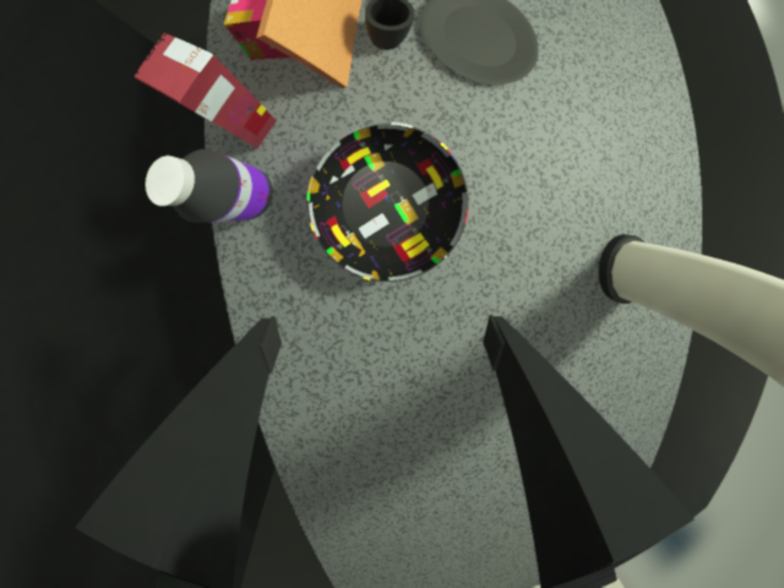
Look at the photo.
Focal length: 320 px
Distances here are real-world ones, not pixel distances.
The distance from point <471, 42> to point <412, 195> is 7.7 in.
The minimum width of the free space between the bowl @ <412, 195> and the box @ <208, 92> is 3.0 in.
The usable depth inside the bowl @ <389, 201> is 2.0 in.
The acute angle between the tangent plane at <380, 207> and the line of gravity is 90 degrees.
